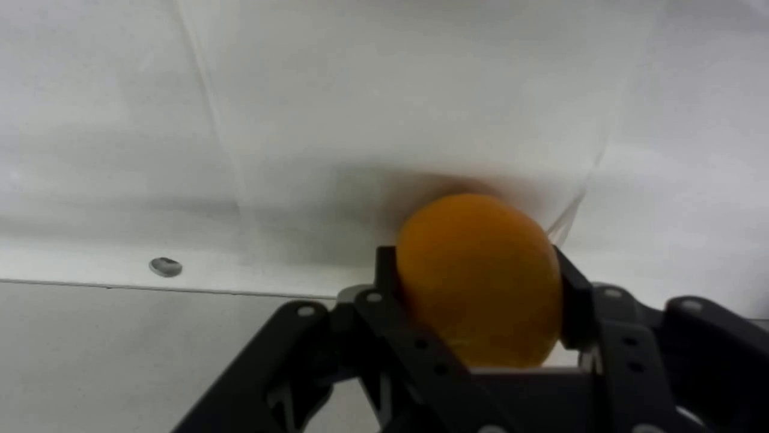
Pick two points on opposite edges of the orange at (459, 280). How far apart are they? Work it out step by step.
True size ≈ 4.9 cm
Opposite edges: (401, 280), (560, 280)
Size in the image = 560 - 401 = 159 px
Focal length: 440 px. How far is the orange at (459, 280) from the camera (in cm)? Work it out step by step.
Depth = focal length * true size / size in the image = 440 * 4.9 / 159 = 13.6 cm
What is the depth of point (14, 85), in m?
0.127
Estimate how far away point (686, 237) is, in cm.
18.8
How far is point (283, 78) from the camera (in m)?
0.129
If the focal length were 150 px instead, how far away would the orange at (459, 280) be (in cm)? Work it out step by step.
Depth = focal length * true size / size in the image = 150 * 4.9 / 159 = 4.6 cm
